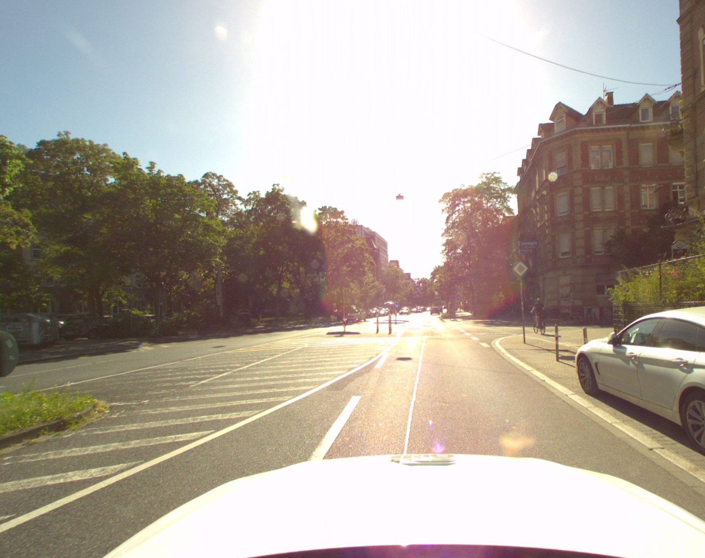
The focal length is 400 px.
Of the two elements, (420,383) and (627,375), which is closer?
(627,375)

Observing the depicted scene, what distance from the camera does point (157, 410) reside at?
6312mm

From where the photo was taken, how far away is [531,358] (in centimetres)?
1017

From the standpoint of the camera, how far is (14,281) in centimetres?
4399

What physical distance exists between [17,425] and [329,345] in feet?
37.0

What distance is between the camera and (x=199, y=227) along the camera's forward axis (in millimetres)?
28893

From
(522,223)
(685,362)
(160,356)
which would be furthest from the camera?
(522,223)

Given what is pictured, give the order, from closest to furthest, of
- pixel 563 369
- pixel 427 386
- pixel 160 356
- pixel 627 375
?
pixel 627 375 → pixel 427 386 → pixel 563 369 → pixel 160 356

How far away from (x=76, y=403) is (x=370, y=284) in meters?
65.3

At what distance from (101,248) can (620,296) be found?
92.4ft

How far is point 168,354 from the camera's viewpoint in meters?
15.7

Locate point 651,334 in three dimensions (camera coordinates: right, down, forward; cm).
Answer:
(376, 67, 443)

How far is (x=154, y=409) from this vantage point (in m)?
6.39

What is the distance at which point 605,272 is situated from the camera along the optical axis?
29.9 m

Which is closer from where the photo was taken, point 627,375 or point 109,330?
point 627,375

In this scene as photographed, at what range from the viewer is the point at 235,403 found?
658 cm

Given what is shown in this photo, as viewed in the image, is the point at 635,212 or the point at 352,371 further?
the point at 635,212

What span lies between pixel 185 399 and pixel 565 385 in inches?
260

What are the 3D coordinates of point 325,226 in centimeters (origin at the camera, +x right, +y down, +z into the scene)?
(-288, -626, 5028)

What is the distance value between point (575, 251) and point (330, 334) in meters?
22.2

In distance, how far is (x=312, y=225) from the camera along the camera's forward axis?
47254 mm

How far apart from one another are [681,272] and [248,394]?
12.2 m

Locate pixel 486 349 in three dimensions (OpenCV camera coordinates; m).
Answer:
(4.52, 2.33, 12.66)
